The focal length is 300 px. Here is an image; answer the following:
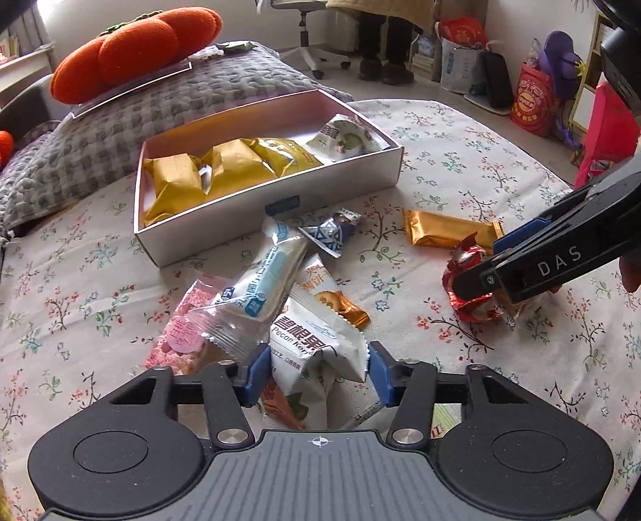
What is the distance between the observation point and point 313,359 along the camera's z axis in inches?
5.36

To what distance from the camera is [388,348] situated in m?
0.191

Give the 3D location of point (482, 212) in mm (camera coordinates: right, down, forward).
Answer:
(166, -67, 272)

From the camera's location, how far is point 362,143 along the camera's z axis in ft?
0.876

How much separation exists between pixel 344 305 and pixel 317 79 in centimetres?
171.4

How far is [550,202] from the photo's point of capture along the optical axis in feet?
0.942

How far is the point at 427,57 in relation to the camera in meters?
1.423

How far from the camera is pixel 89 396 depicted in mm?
168

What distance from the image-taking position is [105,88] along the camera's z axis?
0.335 m

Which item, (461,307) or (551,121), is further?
(551,121)

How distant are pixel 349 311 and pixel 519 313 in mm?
137

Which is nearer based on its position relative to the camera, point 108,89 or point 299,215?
point 299,215

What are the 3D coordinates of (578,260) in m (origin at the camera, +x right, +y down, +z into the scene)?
(0.120, -0.008, 0.101)

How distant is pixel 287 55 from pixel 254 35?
0.453 meters

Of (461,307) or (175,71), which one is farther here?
(175,71)

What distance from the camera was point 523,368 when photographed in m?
0.173

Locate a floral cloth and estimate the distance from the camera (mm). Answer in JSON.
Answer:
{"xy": [461, 168], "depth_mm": 320}

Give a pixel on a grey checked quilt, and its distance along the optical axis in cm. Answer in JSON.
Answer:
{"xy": [180, 96], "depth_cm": 34.0}

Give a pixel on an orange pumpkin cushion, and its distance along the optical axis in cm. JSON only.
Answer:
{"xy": [136, 52], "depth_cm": 30.2}

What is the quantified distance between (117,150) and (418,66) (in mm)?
1944
